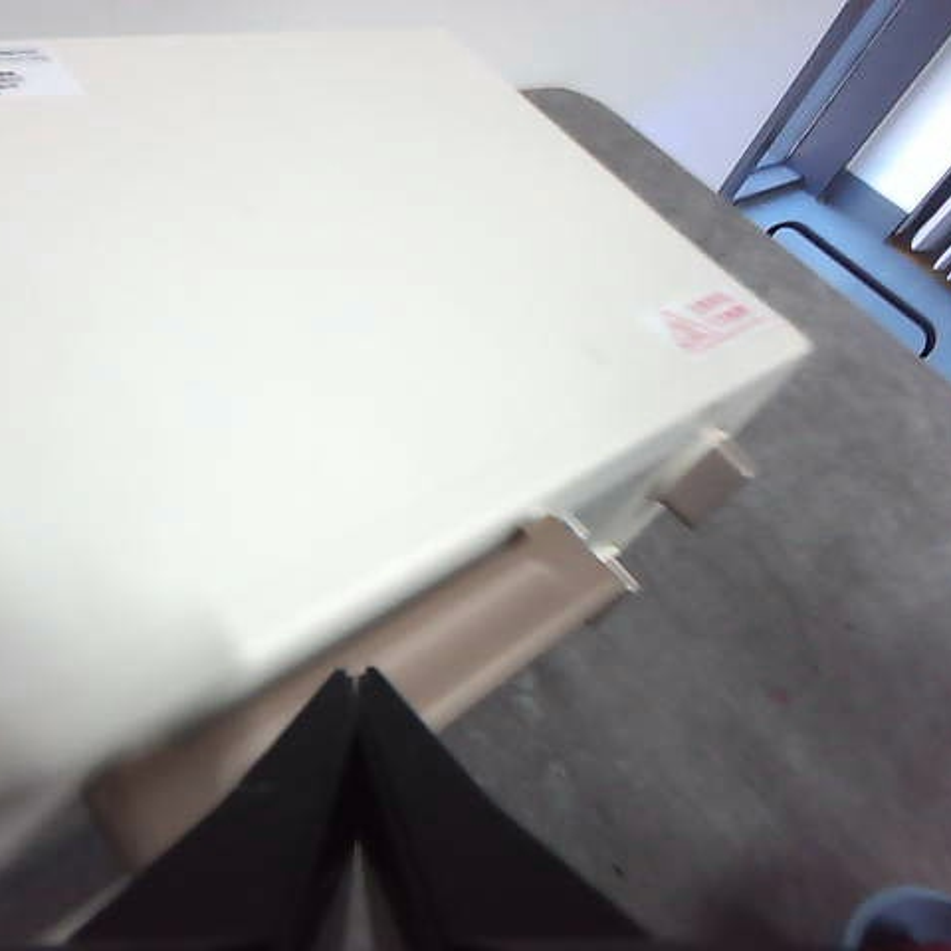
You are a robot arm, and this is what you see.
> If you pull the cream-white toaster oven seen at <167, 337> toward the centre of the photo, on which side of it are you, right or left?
Right.
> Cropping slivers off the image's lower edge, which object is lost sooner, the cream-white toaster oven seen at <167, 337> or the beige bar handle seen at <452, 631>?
The beige bar handle.
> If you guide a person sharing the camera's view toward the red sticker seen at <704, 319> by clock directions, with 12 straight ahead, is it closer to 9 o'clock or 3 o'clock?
3 o'clock.
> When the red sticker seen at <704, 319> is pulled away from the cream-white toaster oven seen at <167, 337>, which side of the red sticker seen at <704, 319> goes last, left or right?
Left.
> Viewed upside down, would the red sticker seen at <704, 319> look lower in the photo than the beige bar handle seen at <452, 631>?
Yes.
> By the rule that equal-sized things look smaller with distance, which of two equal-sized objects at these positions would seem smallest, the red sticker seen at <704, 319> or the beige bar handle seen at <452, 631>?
The red sticker.
